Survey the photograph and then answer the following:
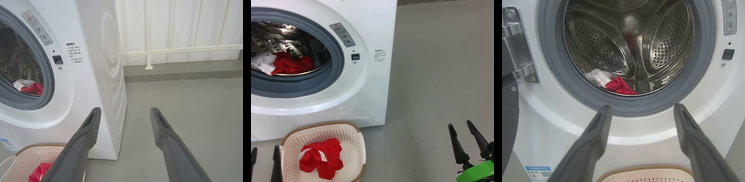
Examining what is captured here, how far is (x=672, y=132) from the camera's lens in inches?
16.45

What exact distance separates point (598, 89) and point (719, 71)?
11.19 inches

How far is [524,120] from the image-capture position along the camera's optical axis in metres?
0.382

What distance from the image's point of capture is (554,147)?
420 mm

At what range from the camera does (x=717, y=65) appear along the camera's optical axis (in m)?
0.315

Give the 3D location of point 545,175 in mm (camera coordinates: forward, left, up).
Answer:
(484, 222, -242)

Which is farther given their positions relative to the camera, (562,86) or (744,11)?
(562,86)

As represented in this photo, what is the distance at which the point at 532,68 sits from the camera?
0.327 meters

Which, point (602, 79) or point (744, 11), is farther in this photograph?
point (602, 79)

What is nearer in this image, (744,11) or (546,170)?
(744,11)

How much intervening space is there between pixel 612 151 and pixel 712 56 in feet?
1.199

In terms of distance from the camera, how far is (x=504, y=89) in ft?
0.870

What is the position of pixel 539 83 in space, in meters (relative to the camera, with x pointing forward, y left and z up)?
(0.351, 0.168, 0.014)

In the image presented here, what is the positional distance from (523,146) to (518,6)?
0.321m

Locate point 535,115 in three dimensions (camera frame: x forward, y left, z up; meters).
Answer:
(0.375, 0.189, -0.054)

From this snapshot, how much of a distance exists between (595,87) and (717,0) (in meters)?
0.311

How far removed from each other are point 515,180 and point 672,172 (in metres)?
0.500

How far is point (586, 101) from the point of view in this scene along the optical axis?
1.234 ft

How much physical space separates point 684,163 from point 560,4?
0.498 meters

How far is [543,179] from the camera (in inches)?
19.41

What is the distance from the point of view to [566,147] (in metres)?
0.417
